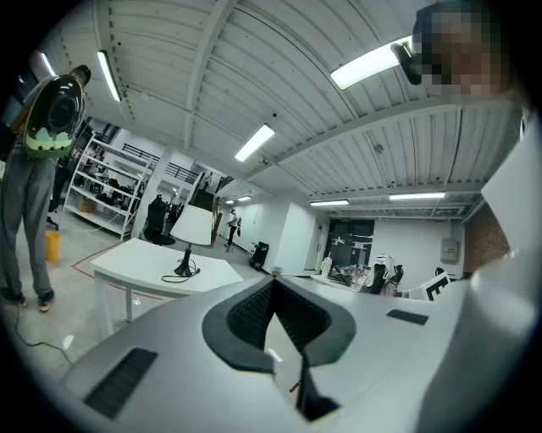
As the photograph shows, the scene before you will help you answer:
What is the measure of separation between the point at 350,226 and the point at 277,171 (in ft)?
10.77

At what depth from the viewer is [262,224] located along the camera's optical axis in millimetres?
4600

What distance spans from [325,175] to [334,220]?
2.54 meters

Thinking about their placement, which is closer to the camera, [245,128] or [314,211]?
[245,128]

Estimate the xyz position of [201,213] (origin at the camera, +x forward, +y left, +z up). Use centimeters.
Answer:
(59.2, 34.9, 0.5)

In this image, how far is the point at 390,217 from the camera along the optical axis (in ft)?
9.86

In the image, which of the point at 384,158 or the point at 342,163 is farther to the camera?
the point at 342,163

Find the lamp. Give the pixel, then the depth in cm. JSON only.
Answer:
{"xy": [192, 230], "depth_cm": 54.5}

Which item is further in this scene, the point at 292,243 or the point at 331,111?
the point at 292,243

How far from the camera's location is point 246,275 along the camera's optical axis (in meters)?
3.10

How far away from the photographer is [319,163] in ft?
8.42

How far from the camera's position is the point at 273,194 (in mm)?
4691

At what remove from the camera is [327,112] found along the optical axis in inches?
55.46

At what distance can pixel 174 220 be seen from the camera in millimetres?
5476

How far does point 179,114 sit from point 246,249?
4.67 m

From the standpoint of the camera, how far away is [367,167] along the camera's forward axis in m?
2.12

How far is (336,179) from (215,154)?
10.991 feet

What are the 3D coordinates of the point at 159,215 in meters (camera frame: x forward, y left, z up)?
(2.155, 2.333, -0.014)
